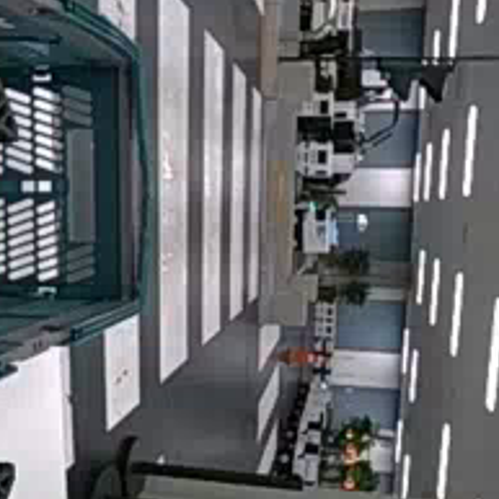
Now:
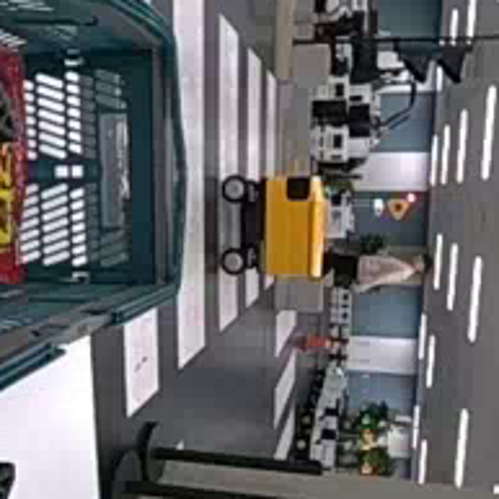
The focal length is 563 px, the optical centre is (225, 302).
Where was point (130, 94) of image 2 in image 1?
[96, 111]
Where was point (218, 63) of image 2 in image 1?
[203, 78]
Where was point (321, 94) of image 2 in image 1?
[306, 110]
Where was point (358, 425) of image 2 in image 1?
[341, 439]
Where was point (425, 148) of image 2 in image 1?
[408, 165]
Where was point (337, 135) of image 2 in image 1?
[322, 151]
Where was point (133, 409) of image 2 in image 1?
[113, 423]
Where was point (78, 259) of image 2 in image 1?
[44, 274]
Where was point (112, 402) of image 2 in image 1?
[92, 415]
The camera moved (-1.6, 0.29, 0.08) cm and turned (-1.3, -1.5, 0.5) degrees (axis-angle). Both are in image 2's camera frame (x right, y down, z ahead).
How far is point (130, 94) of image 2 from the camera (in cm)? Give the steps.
In image 1: (96, 111)
Lens distortion: small
With the camera's turn undone = (96, 111) rotated by (1.3, 1.5, -0.5) degrees = (109, 99)
Parallax in x = 109 − 130 = -21 px
Pixels from centre = 109 − 225 = -116 px
Depth = (focal length × move right − pixels from centre × move ahead) ÷ parallax = (563 × (-1.6) − (-116) × 0.08) ÷ (-21) = (-900.8 − (-9.28)) ÷ (-21) = -891.52 ÷ (-21) = 42.5 cm
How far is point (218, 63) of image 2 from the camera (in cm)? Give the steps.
In image 1: (203, 78)
Lens distortion: small
With the camera's turn undone = (203, 78) rotated by (1.3, 1.5, -0.5) degrees = (216, 63)
Parallax in x = 216 − 218 = -2 px, too small to triangulate
Estimated depth ≈ 381.3 cm
